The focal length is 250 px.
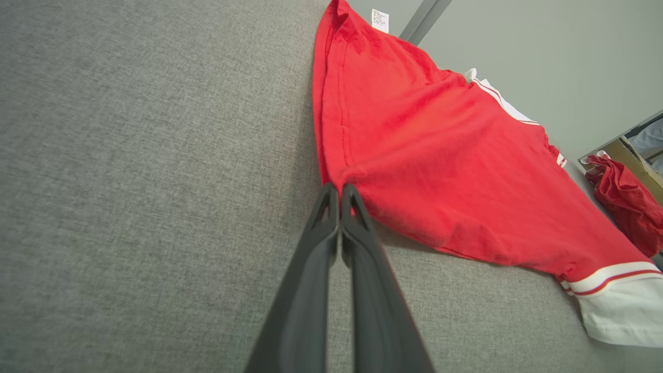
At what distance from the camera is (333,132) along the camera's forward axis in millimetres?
169

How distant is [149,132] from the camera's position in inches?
4.76

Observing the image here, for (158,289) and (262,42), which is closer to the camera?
(158,289)

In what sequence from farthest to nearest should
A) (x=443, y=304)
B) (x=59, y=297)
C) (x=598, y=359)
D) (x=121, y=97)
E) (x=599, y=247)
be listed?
(x=599, y=247) > (x=598, y=359) > (x=443, y=304) > (x=121, y=97) > (x=59, y=297)

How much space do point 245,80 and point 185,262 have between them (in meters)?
0.122

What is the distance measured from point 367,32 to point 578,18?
765mm

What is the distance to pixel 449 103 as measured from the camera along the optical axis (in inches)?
11.04

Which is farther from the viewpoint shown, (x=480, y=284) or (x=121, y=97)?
(x=480, y=284)

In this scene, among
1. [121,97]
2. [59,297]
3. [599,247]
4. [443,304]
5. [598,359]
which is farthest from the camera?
[599,247]

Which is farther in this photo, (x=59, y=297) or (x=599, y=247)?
(x=599, y=247)

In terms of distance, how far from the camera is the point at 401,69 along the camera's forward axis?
0.282 meters

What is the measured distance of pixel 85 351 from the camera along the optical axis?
0.080 meters

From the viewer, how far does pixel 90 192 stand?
0.099 meters

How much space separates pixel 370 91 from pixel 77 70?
198mm

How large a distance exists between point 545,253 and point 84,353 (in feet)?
0.993

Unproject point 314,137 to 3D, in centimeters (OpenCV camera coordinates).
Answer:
(-1.2, -3.8, 17.0)

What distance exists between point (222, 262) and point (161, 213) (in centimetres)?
3.4

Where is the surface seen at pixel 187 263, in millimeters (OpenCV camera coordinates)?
(-61, 30, 104)

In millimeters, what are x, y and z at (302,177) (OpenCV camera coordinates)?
(-18, -10, 150)

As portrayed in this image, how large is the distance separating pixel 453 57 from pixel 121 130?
33.24 inches

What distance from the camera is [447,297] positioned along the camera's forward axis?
6.33 inches

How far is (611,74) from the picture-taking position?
29.40 inches

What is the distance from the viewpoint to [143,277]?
9.5 cm
